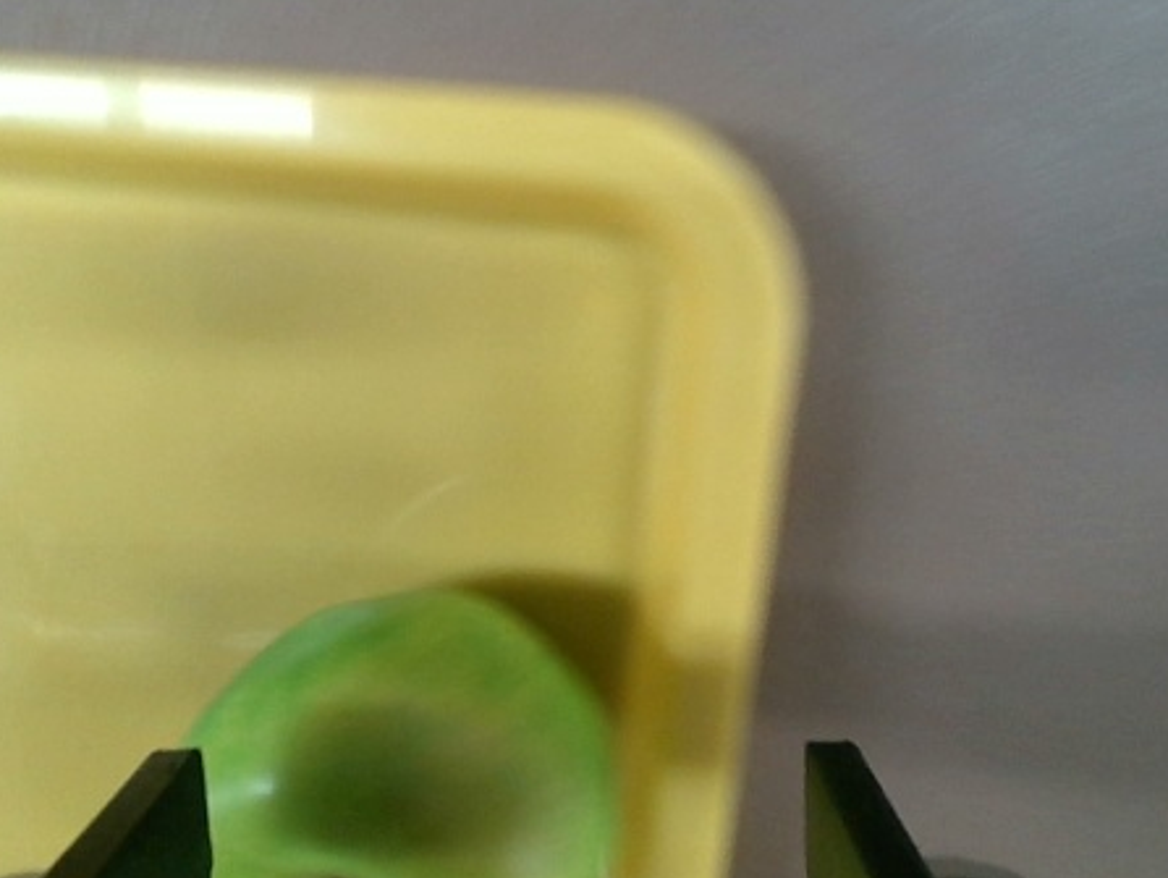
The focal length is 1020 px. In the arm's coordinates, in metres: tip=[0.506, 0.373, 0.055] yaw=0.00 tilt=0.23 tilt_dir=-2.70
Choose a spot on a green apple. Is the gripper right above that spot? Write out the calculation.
Green apple: at (417, 805)
Going straight down, the gripper lands at: (508, 763)
Gap right in the image ≈ -0.012 m
Gap up in the image ≈ -0.003 m
Image right, in the arm's axes = (cos(yaw), sin(yaw)) = (cos(0.00), sin(0.00)) = (1.000, 0.000)
Image up, in the arm's axes = (-sin(yaw), cos(yaw)) = (0.000, 1.000)
Move = gap right × image right + gap up × image up = -0.012 × (1.000, 0.000) + (-0.003) × (0.000, 1.000) = (-0.012, -0.003) m
New position = tip + move = (0.506, 0.373) + (-0.012, -0.003) = (0.494, 0.370) m
Distance to move = √((-0.012)² + (-0.003)²) = 0.012 m
Lined up (within 0.02 m)? 0.012 < 0.02, so yes
